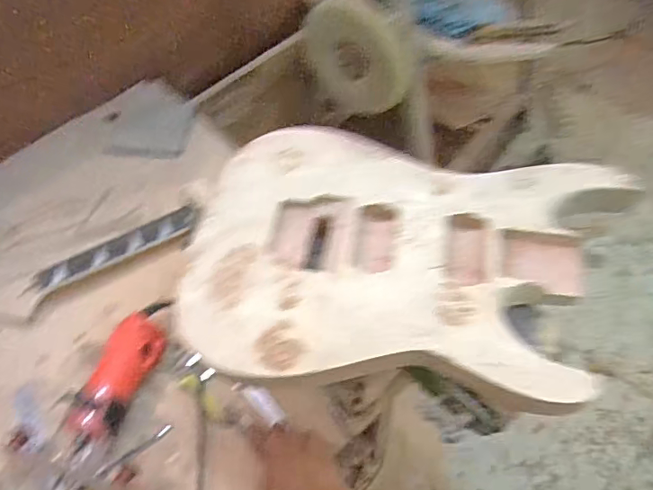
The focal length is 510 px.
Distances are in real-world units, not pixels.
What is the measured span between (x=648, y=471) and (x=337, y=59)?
125.1 centimetres

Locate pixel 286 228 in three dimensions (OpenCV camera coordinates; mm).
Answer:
(-41, -16, 513)

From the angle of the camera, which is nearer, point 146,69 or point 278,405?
point 278,405

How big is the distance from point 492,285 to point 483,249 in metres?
0.04

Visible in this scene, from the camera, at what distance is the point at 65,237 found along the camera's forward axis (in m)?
0.90

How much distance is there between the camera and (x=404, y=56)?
1.14 meters

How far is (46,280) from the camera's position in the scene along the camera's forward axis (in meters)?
0.80

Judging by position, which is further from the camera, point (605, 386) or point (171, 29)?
point (605, 386)

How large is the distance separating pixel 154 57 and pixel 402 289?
95.9 cm

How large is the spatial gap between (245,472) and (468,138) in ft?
4.62

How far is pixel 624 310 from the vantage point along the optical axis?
54.55 inches

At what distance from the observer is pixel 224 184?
1.793 ft

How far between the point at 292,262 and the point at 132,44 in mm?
870

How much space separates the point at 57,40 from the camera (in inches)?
39.36

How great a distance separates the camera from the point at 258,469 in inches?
27.18

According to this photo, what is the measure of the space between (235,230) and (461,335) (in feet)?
0.78

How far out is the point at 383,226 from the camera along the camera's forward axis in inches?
19.92

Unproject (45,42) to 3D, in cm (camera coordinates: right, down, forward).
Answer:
(-55.0, -39.6, 98.9)

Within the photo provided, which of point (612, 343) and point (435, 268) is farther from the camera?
point (612, 343)

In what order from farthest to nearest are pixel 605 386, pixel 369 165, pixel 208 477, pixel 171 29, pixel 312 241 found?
pixel 605 386 → pixel 171 29 → pixel 208 477 → pixel 369 165 → pixel 312 241

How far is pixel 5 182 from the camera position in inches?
38.55

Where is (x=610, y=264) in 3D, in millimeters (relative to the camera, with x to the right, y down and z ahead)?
(919, 65, 1696)

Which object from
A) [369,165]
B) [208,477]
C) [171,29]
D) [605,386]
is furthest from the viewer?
[605,386]
